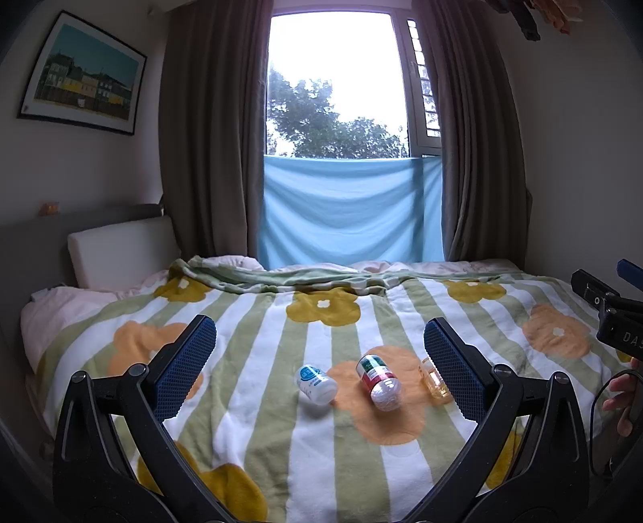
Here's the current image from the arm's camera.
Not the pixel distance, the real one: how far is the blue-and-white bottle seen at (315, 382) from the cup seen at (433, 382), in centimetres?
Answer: 22.6
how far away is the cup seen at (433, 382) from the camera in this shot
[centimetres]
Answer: 38.9
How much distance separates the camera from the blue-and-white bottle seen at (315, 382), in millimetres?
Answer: 419
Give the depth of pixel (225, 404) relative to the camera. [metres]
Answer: 0.396
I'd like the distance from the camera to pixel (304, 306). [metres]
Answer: 0.818
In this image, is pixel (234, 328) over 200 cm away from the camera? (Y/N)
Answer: N.
